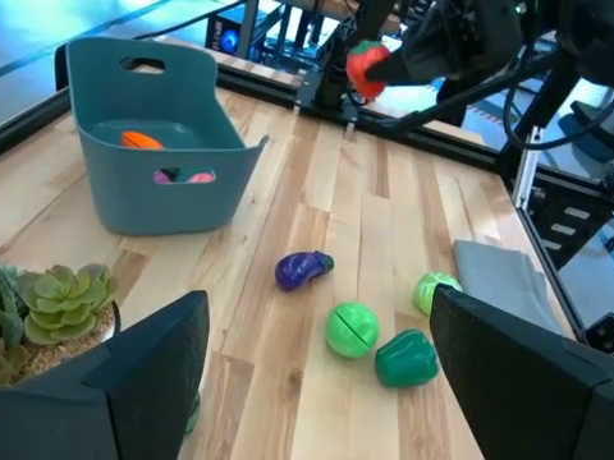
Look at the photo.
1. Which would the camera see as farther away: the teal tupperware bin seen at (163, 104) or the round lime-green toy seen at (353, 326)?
the teal tupperware bin
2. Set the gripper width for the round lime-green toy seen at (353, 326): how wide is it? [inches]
around 1.9 in
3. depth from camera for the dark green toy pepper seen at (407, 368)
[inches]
around 14.3 in
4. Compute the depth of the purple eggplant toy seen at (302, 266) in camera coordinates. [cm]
around 43.1 cm
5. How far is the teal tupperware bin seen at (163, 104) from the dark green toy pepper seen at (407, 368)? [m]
around 0.483 m
